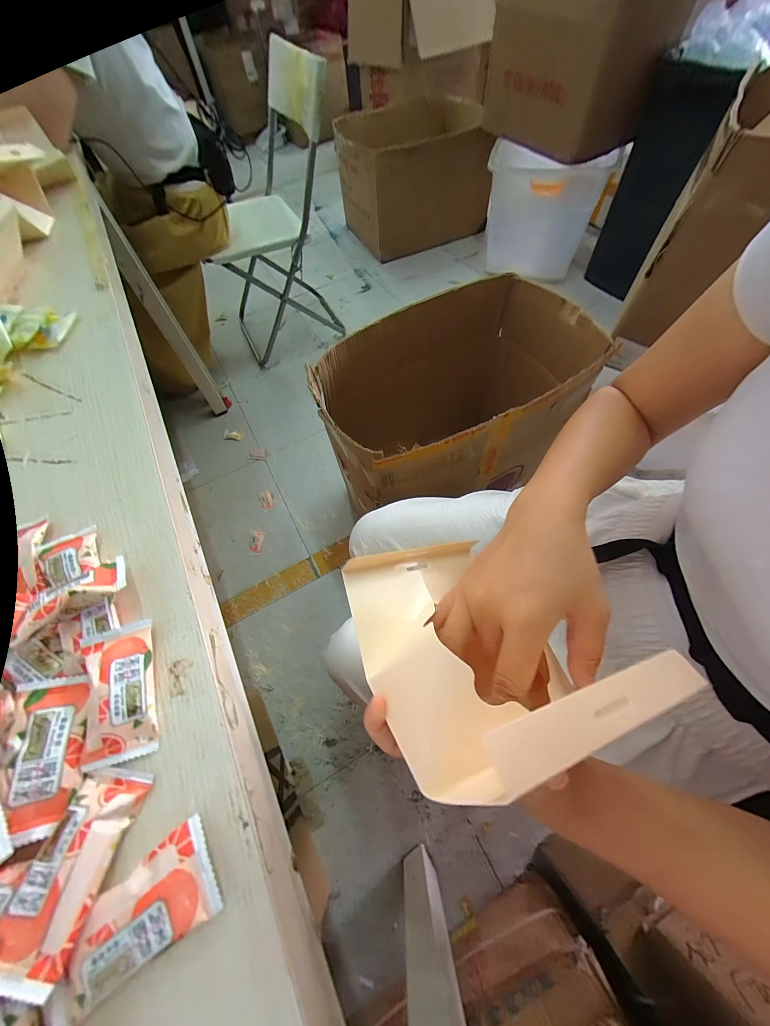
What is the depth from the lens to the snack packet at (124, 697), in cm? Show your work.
Edges: (124, 626), (123, 763)
Actual size across the line of sight: about 8.4 cm
Size in the image = sqrt((124 - 123)^2 + (763 - 626)^2) = 137 px
Focal length: about 320 px
Depth = focal length * actual size / size in the image = 320 * 8.4 / 137 = 19.6 cm
